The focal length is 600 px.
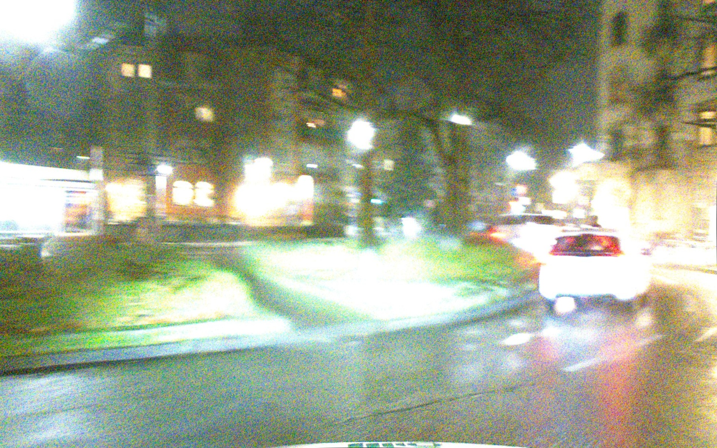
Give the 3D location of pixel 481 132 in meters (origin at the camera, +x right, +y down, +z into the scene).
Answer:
(3.34, -2.38, 17.16)

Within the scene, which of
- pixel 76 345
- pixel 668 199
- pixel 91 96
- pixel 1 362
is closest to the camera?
pixel 1 362

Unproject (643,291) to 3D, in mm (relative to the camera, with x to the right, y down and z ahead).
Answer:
(5588, 1351, 12044)

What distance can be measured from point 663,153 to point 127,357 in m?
33.5

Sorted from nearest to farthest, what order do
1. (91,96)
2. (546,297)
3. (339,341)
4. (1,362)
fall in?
1. (1,362)
2. (339,341)
3. (91,96)
4. (546,297)

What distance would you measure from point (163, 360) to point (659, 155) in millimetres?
33224

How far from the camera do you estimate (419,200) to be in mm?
68659

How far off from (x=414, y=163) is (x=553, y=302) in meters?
59.1

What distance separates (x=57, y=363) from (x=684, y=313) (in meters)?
9.83

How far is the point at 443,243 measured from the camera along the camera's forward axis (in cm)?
1815

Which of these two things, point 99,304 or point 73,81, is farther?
point 73,81

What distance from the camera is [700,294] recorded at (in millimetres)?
13672

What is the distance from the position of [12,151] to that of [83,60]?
3957 cm

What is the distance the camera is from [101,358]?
6.46 meters

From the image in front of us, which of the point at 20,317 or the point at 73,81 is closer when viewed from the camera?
the point at 20,317

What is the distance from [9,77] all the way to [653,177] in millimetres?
33736

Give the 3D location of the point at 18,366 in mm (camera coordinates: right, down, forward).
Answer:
(-3481, 1401, 6062)

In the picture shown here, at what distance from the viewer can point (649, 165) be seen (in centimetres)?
3531

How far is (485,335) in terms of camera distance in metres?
8.31

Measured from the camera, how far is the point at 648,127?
3563 cm

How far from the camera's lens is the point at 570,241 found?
11.2 metres

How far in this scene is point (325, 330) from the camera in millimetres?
8085
